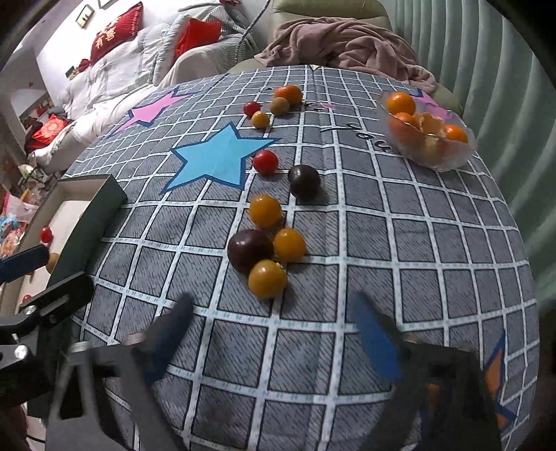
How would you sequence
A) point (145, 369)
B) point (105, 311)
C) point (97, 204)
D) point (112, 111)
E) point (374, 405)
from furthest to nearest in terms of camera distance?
1. point (112, 111)
2. point (97, 204)
3. point (105, 311)
4. point (374, 405)
5. point (145, 369)

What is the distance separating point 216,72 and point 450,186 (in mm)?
904

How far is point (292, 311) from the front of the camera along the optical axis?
0.391ft

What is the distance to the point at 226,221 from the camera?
160mm

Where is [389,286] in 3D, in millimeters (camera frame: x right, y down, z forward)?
(75, 32, 120)

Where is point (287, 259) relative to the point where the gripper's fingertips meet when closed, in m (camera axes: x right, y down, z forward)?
(0.008, -0.023, 0.001)

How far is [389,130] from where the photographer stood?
177 mm

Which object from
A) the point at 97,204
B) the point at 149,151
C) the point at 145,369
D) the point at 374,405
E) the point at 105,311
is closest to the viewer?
the point at 145,369

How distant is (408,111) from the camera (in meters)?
0.17

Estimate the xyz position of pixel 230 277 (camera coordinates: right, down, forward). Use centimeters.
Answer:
(-2.7, 2.6, 13.5)

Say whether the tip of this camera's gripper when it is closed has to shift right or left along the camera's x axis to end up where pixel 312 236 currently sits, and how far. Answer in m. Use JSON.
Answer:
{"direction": "right", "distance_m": 0.026}

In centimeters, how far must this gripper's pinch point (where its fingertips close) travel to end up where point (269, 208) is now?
5.7

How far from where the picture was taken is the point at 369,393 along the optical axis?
8.7cm

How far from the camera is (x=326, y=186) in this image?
0.553ft

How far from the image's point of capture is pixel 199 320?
0.12 m

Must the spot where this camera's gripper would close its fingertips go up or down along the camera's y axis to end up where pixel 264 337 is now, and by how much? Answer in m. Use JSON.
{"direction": "down", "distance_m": 0.020}

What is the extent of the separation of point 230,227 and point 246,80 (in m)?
0.39

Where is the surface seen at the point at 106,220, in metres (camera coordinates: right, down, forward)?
(-0.172, -0.017, 0.172)

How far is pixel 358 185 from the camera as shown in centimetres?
16.6

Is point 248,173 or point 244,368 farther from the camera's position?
point 248,173

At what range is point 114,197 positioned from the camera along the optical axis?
0.18m

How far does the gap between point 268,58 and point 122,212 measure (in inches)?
30.82

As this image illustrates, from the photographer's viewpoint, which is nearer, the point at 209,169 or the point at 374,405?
the point at 374,405

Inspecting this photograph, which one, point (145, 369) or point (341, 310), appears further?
point (341, 310)

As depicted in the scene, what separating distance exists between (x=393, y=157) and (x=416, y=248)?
0.11 m
